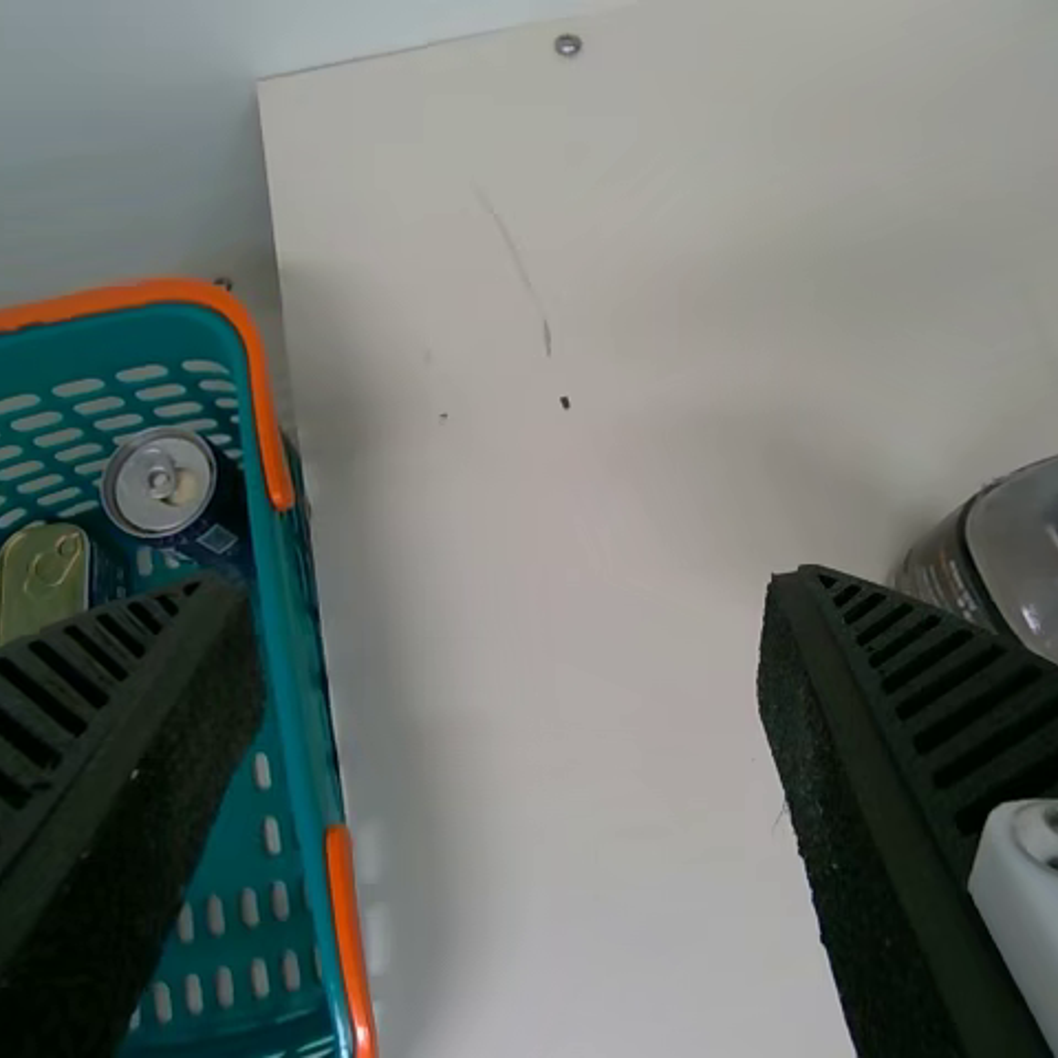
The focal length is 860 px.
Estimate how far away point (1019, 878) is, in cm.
6.4
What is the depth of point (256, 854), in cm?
49.3
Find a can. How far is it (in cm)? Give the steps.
Position in the image: (175, 490)
Opposite edges: (169, 547), (206, 443)
Apparent size = √((206 − 169)² + (547 − 443)²) = 110 px
True size ≈ 5.0 cm
Depth = focal length × true size ÷ apparent size = 860 × 5.0 ÷ 110 = 39.1 cm
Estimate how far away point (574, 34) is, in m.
0.463
